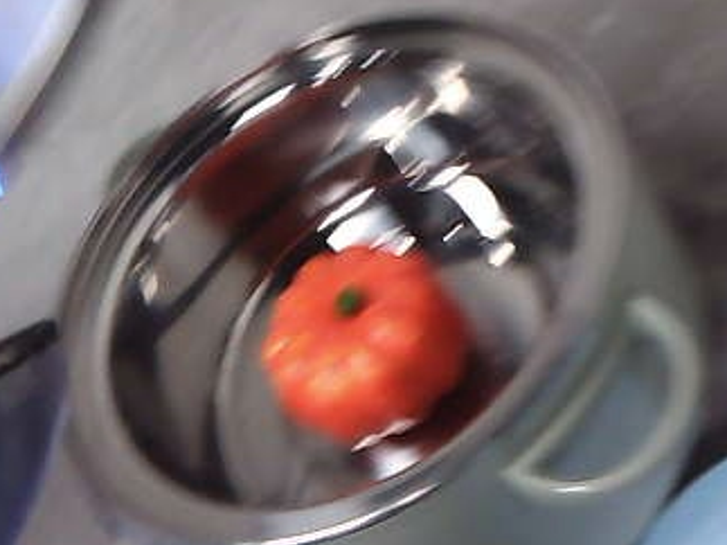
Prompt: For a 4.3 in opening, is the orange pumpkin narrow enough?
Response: yes

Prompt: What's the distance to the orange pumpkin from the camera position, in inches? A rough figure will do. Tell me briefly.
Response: The orange pumpkin sits about 15 in away.

